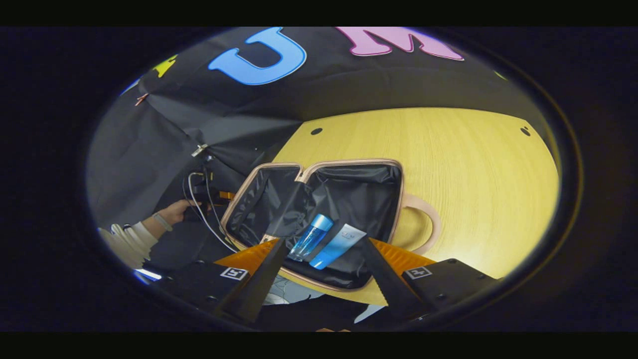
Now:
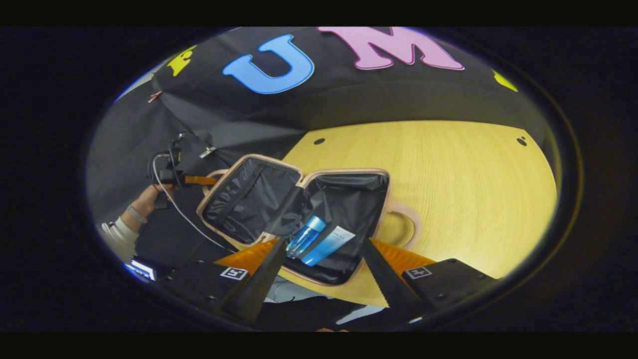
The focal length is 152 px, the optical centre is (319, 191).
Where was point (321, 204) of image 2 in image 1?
[325, 200]
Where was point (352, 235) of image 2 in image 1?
[362, 234]
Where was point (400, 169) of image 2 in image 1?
[409, 159]
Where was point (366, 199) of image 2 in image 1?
[375, 193]
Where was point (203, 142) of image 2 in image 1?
[194, 140]
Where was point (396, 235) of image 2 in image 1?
[413, 232]
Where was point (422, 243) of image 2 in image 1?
[438, 240]
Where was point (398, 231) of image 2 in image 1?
[414, 227]
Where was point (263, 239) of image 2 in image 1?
[266, 240]
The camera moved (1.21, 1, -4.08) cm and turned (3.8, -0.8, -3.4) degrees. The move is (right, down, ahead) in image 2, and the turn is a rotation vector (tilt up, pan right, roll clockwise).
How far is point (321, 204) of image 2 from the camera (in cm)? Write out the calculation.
Same point in image 1: (325, 200)
Lens distortion: small
Without the rotation = (325, 200) rotated by (-3.8, 0.8, 3.4) degrees = (326, 211)
Parallax in y = 211 - 204 = 7 px, too small to triangulate
Depth ~ 39.0 cm
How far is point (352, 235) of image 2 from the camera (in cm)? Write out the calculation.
Same point in image 1: (362, 234)
Lens distortion: too large to triangulate
Depth ~ 30.1 cm
